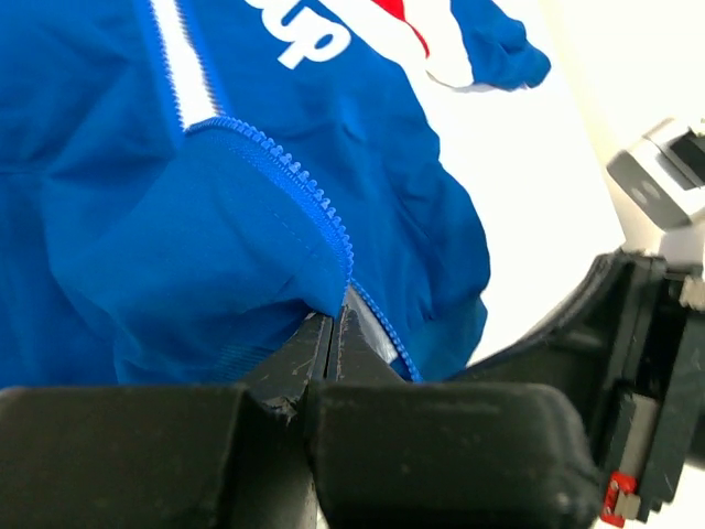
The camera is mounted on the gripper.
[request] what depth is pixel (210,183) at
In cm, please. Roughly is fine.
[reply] about 13 cm
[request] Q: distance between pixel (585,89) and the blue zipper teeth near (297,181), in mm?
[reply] about 717 mm
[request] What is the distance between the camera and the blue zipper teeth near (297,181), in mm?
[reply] about 128 mm
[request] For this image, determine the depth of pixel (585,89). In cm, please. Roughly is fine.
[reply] about 68 cm
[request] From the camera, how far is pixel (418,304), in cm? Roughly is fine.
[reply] about 30 cm
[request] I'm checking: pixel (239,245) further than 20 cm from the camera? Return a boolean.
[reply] false
